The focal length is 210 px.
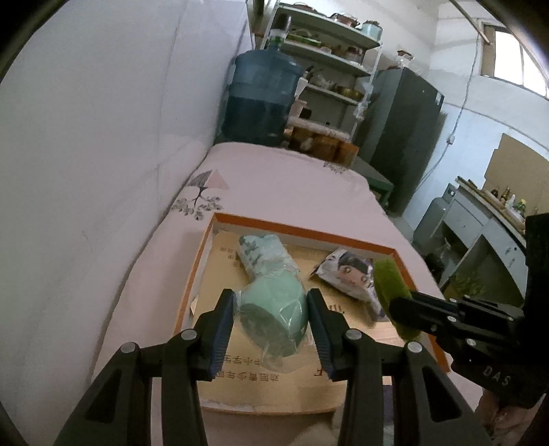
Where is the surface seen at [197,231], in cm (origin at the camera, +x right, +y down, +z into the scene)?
(-10.5, -1.1, 28.6)

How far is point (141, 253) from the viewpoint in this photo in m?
0.255

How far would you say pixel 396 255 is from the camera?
0.309 metres

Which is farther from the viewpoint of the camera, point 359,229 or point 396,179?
point 396,179

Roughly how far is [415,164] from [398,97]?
72.1 cm

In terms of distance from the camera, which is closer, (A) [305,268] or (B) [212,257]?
(B) [212,257]

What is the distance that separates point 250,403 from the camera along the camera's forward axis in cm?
13.3

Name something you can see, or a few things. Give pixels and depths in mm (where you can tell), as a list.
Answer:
- white wall (103, 137): 124 mm
- dark fridge (405, 130): 1447 mm
- orange-rimmed cardboard box (299, 230): 291 mm
- pale blue tissue pack (264, 250): 238 mm
- blue water jug (264, 100)
- pink bedsheet (275, 178): 500 mm

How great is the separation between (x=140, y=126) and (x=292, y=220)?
28.3cm

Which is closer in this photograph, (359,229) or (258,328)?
(258,328)

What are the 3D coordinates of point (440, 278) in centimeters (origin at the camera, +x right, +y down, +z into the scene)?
(117.1, 27.2, 108.9)

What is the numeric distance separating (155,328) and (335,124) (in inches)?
88.31

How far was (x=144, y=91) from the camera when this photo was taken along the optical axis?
16.0 cm

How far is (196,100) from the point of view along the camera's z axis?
0.354 m

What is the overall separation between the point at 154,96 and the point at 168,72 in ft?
0.163

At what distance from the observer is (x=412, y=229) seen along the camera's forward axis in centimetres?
191.8

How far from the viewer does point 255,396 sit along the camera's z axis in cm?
14.0

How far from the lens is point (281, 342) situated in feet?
0.332
